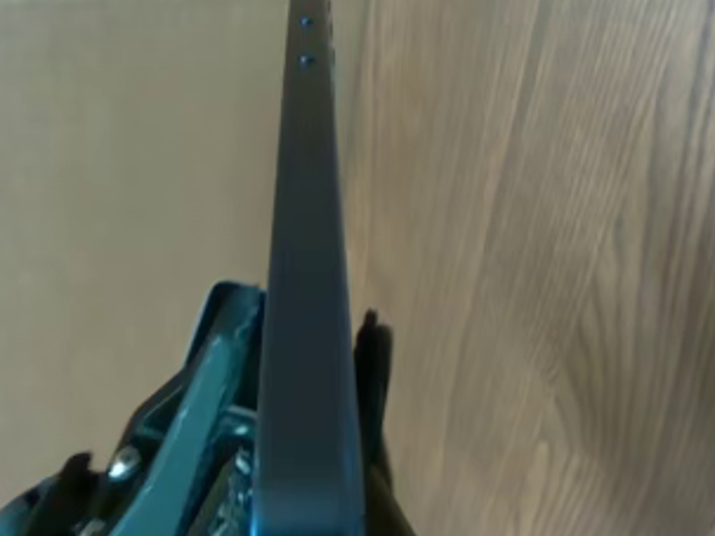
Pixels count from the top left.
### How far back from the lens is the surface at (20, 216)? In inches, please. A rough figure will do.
20 inches, roughly.

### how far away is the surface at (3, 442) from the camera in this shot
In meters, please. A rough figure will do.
About 0.59 meters.

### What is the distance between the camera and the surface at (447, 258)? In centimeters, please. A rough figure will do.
60 centimeters.

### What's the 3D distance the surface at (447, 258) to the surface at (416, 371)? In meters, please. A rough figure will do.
Looks like 0.12 meters.

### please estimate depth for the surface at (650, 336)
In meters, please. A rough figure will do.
Approximately 0.47 meters.

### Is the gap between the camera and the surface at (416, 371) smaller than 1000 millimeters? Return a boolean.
True

